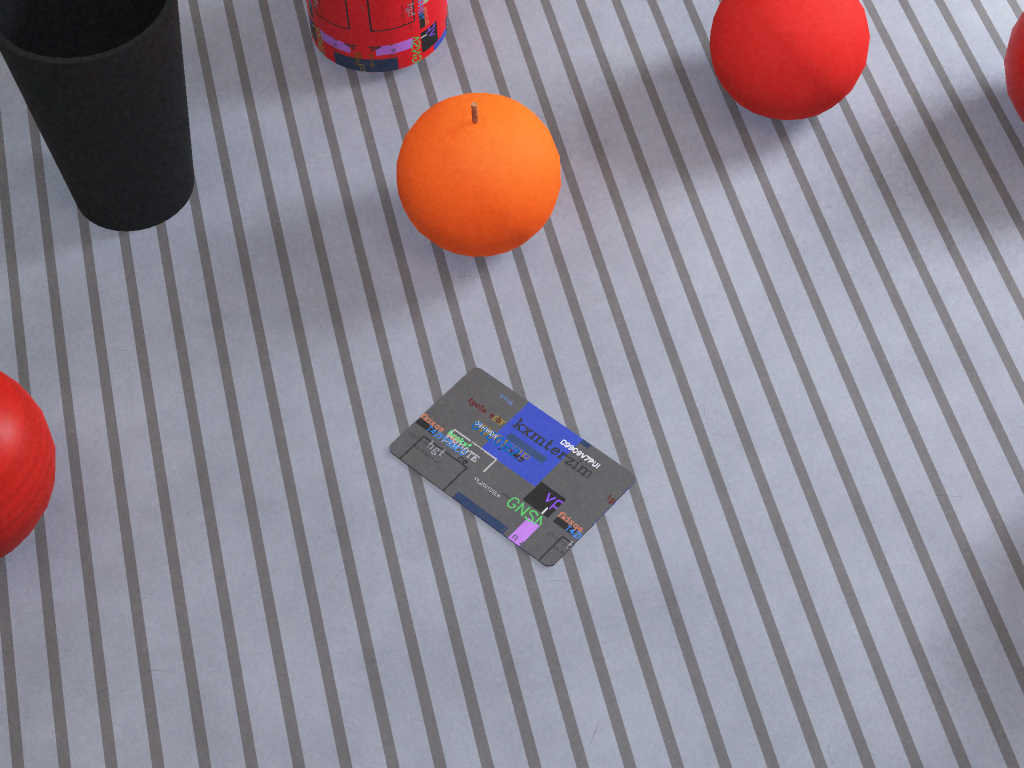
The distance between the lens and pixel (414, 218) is 79 centimeters.
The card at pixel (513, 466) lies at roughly 75 centimeters from the camera.
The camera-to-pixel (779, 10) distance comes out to 81 centimeters.
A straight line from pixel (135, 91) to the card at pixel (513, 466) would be 21 centimeters long.
